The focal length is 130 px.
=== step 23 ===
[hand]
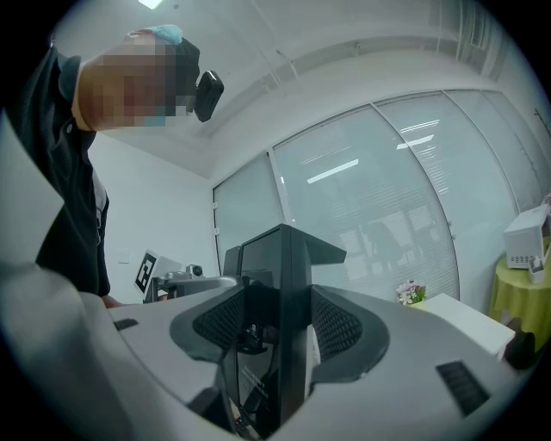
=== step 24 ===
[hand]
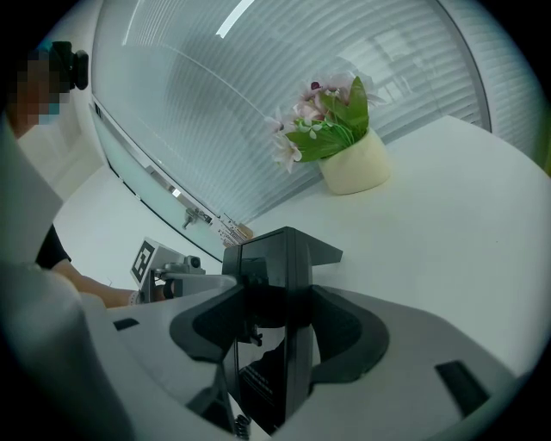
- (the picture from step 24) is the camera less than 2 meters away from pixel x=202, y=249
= Yes
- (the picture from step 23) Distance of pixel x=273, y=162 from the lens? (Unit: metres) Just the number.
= 1.189
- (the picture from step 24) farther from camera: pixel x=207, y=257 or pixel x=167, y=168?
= pixel x=207, y=257
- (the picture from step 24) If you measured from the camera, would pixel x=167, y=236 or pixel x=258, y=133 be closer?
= pixel x=258, y=133
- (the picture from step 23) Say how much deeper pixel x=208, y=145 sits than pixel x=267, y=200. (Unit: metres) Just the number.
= 0.739
